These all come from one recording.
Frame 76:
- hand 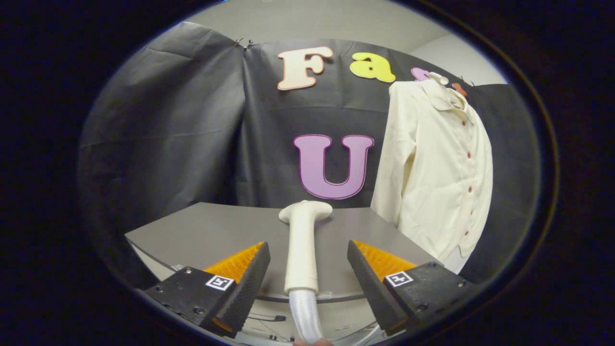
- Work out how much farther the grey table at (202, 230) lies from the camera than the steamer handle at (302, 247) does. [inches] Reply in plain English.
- The grey table at (202, 230) is farther from the camera than the steamer handle at (302, 247) by 2.8 inches.
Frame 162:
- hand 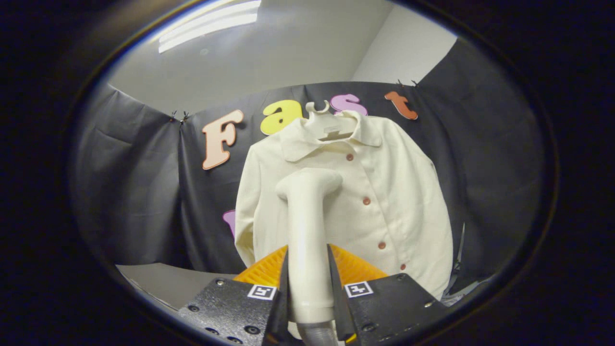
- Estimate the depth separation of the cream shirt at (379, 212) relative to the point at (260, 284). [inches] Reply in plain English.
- The cream shirt at (379, 212) sits deeper in the scene than the point at (260, 284), by 7.3 inches.
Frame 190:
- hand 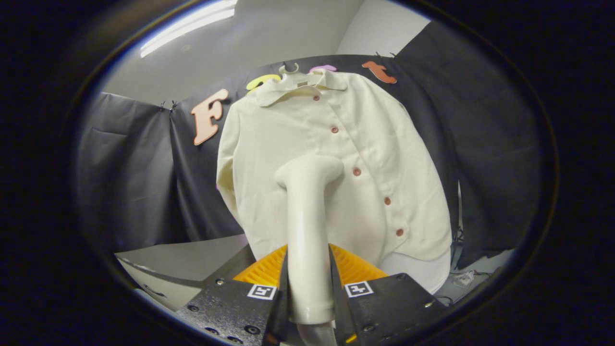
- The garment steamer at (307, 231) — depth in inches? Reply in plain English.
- The depth of the garment steamer at (307, 231) is 5.0 inches.
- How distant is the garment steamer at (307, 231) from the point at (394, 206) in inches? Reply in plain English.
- Measured in 3D, the distance from the point at (394, 206) to the garment steamer at (307, 231) is 7.9 inches.
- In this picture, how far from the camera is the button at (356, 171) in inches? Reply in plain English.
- The distance from the camera to the button at (356, 171) is 10.5 inches.
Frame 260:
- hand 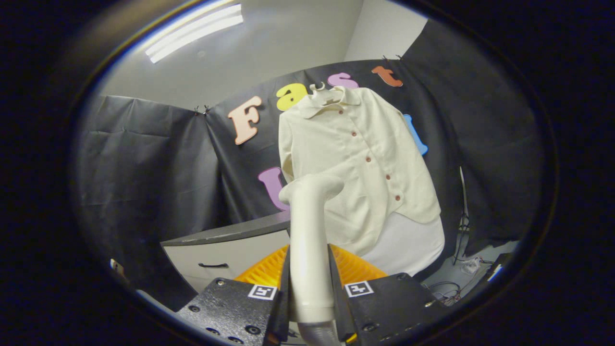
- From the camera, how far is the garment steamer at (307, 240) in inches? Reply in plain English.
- The z-distance from the camera to the garment steamer at (307, 240) is 4.7 inches.
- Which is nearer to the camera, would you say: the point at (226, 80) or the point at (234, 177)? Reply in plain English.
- Weighing the point at (226, 80) against the point at (234, 177) for camera distance, the nearer is the point at (234, 177).
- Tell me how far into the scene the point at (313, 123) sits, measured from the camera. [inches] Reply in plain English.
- The picture puts the point at (313, 123) at a depth of 18.9 inches.
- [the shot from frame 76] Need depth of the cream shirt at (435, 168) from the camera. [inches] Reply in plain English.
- The cream shirt at (435, 168) has a depth from the camera of 9.8 inches.
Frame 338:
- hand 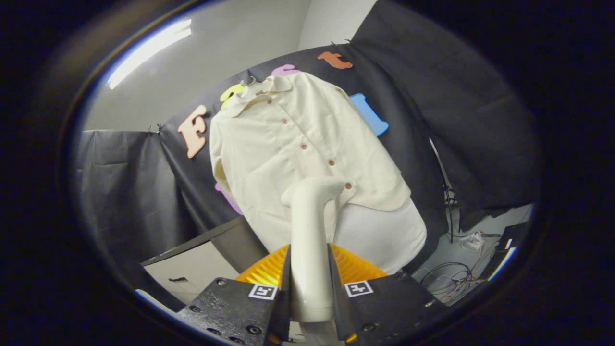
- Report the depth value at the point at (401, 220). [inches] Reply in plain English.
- Along the camera's viewing axis, the point at (401, 220) is 13.5 inches out.
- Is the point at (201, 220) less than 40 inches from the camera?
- yes
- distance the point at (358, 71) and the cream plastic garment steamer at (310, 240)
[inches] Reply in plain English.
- Going straight from the point at (358, 71) to the cream plastic garment steamer at (310, 240) covers 44.5 inches.
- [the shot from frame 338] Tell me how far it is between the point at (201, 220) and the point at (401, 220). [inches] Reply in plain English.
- The distance of the point at (201, 220) from the point at (401, 220) is about 35.8 inches.
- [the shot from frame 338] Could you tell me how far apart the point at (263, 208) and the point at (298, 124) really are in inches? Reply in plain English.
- Measured in 3D, the distance from the point at (263, 208) to the point at (298, 124) is 10.4 inches.
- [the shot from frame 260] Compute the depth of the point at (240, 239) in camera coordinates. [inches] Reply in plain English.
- The point at (240, 239) sits 11.7 inches from the camera.
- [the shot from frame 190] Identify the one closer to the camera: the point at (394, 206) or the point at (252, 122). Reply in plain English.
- In the comparison between the point at (394, 206) and the point at (252, 122), the closer to the camera is the point at (394, 206).
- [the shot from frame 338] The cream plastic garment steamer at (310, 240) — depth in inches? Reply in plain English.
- From the lens, the cream plastic garment steamer at (310, 240) is about 4.7 inches away.
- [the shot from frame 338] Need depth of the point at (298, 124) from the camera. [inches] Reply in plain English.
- The point at (298, 124) lies at roughly 15.6 inches from the camera.
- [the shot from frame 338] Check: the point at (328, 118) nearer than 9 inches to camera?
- no
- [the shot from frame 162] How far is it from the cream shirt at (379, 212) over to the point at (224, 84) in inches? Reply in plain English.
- The cream shirt at (379, 212) and the point at (224, 84) are 92.5 inches apart.
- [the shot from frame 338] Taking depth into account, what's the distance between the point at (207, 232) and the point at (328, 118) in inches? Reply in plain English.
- Straight-line distance, the point at (207, 232) to the point at (328, 118): 16.5 inches.
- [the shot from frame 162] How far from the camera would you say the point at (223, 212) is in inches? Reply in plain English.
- The point at (223, 212) has a depth from the camera of 24.4 inches.
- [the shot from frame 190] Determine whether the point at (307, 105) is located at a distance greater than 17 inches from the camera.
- no
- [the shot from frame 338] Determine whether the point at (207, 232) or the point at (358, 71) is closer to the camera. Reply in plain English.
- Between the point at (207, 232) and the point at (358, 71), the one that comes first in depth is the point at (207, 232).
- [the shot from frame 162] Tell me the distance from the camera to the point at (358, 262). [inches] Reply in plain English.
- The estimated depth of the point at (358, 262) from the camera is 3.8 inches.
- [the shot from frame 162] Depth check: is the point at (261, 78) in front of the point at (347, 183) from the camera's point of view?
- no
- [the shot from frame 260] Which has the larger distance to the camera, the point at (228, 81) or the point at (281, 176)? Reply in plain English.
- Of the point at (228, 81) and the point at (281, 176), the more distant from the viewpoint is the point at (228, 81).
